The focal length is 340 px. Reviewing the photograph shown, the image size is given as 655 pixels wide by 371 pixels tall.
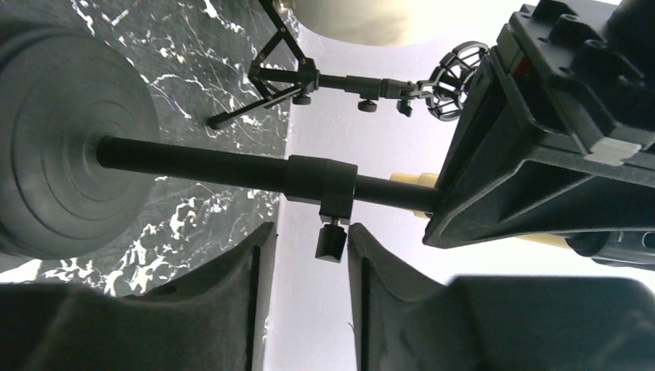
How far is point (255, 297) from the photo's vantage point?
0.336ft

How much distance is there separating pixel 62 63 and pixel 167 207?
5.63 inches

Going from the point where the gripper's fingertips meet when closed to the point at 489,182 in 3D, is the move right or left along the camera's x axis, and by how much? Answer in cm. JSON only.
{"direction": "right", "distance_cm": 6.0}

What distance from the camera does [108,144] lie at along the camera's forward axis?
0.529 feet

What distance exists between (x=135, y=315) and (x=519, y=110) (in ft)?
0.33

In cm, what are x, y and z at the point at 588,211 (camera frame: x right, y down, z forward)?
(9.7, 0.8, 12.3)

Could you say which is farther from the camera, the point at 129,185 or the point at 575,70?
the point at 129,185

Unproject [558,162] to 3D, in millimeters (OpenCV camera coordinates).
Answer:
(64, -7, 93)

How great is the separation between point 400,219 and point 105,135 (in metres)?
0.59

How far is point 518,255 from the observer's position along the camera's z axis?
67.0 cm

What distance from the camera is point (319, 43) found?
25.90 inches

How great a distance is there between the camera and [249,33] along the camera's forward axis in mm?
393

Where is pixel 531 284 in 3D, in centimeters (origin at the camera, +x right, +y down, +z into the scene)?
(2.1, 1.0, 3.4)

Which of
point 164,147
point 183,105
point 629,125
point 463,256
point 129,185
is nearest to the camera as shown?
point 629,125

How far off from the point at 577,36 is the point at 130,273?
10.72 inches

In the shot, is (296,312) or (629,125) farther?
(296,312)

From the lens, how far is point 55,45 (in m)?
0.14

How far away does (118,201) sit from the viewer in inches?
7.29

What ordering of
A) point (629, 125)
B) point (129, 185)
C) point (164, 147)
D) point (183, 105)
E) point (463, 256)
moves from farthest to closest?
point (463, 256), point (183, 105), point (129, 185), point (164, 147), point (629, 125)

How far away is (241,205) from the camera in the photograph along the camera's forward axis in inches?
17.42

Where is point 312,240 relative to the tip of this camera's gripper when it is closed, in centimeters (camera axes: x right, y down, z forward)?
(-2.5, 8.9, 54.6)

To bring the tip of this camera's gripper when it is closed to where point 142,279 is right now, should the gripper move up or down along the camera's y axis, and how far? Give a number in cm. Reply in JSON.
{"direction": "down", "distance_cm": 5.0}

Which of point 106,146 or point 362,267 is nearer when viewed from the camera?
point 362,267

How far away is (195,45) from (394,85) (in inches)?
7.87

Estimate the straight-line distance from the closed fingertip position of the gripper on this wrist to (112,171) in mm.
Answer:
113

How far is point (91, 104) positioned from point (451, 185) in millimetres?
170

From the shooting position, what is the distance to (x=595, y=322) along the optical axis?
0.104 feet
